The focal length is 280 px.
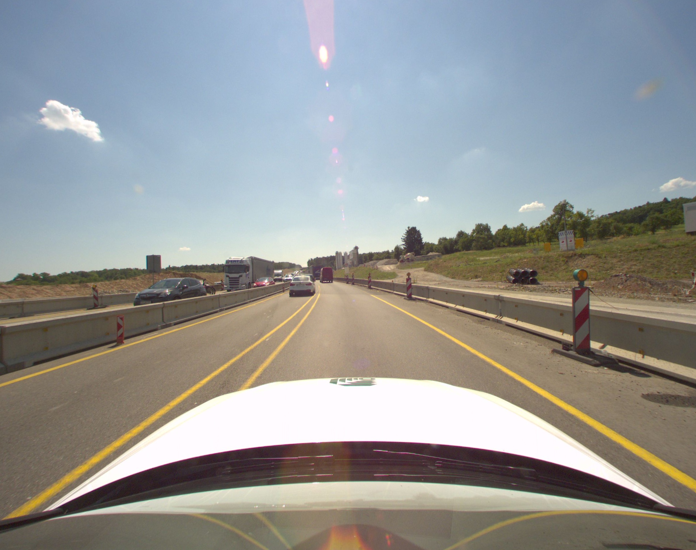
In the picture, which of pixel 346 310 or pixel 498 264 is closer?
pixel 346 310

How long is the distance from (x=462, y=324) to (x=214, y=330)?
7140mm

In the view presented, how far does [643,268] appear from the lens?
83.3 ft

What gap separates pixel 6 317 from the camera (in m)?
13.3

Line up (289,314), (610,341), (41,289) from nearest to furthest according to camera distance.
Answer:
(610,341) → (289,314) → (41,289)

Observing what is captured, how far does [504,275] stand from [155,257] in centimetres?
3931

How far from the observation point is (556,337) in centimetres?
560

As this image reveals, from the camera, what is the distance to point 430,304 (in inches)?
513

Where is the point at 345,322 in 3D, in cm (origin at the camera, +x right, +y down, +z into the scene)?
(-9, 147, 873)

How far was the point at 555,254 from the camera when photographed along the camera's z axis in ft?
111

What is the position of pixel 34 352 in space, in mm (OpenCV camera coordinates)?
(-5904, 1432, 5292)

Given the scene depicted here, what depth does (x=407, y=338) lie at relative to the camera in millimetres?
6413

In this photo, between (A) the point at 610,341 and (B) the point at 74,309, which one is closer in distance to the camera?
(A) the point at 610,341

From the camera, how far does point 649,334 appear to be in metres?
4.02

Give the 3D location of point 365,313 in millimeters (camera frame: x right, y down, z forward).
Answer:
(691, 1460, 10709)

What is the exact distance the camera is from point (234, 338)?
7068 mm

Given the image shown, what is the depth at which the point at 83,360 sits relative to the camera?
17.9 ft

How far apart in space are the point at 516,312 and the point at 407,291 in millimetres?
8083

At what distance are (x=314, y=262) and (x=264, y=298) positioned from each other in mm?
57329

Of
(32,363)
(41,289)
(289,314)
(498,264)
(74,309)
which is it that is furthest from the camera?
(41,289)

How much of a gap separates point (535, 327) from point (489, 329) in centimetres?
99

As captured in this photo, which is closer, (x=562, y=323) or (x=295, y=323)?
(x=562, y=323)

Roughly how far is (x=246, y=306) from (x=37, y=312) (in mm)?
10708
